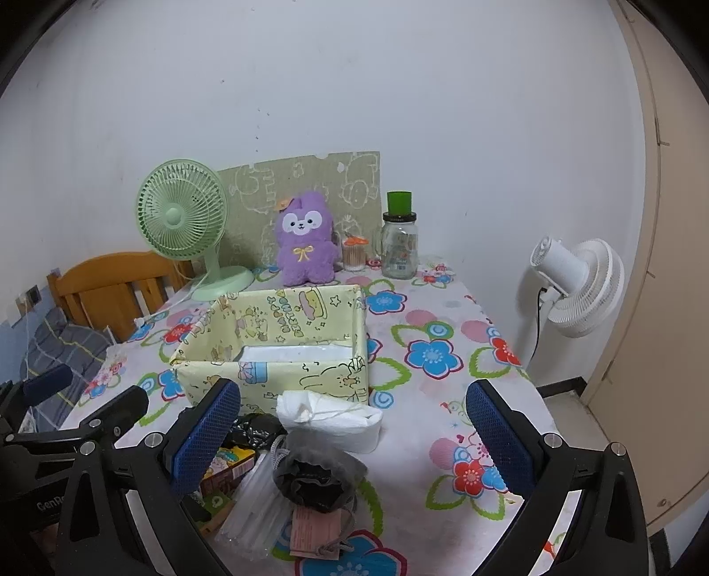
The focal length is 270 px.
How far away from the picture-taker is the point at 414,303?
49.6cm

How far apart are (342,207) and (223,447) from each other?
0.59 metres

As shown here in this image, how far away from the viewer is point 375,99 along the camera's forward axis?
52.3 cm

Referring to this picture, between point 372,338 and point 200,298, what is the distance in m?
0.43

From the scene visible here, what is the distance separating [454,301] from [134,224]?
939 millimetres

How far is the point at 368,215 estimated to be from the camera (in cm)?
66.5

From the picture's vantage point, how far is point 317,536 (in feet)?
0.52

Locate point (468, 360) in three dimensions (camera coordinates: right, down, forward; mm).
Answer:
(161, 80, 348)

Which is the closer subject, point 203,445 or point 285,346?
point 203,445

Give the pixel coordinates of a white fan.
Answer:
(576, 286)

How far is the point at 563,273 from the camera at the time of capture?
20.94 inches

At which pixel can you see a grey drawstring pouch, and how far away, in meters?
(317, 478), 0.177 meters

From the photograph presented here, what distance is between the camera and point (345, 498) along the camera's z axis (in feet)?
0.55

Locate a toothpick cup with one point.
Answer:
(354,254)

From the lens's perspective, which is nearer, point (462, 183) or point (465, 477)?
point (465, 477)

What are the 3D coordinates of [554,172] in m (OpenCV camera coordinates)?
(0.604, -0.391, 0.577)

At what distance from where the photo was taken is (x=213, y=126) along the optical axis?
53.6 centimetres

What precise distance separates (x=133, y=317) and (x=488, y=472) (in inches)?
43.54

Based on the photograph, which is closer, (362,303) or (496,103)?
(362,303)

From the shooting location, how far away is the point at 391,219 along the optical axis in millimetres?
540
